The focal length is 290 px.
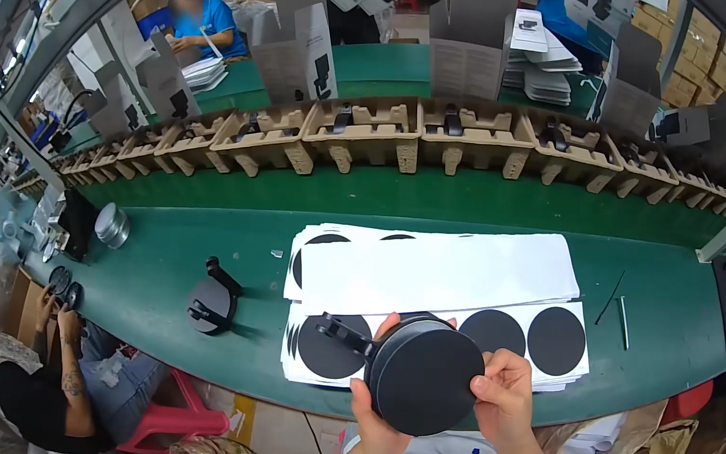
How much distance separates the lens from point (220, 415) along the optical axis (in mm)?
960

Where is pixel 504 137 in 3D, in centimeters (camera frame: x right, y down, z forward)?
(25.6, -16.6, 47.3)

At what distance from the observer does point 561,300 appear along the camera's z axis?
1.086 feet

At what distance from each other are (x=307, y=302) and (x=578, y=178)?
23.89 inches

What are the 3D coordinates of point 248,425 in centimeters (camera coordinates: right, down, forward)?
(-48.7, 81.7, 95.0)

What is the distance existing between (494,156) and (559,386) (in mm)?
440

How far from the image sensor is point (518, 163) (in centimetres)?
50.9

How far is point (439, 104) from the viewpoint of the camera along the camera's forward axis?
557mm

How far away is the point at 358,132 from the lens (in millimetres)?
514

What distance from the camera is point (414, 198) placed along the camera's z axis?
1.907ft

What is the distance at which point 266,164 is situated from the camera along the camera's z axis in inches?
25.41

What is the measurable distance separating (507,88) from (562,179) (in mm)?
405

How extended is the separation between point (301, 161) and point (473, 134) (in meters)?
0.338

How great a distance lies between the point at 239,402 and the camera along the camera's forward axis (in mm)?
1009

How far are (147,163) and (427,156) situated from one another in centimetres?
81.6

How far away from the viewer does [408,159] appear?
54.7 centimetres

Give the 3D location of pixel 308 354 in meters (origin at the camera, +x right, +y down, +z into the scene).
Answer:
(-0.069, 0.158, 0.340)

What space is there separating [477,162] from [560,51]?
0.501 metres
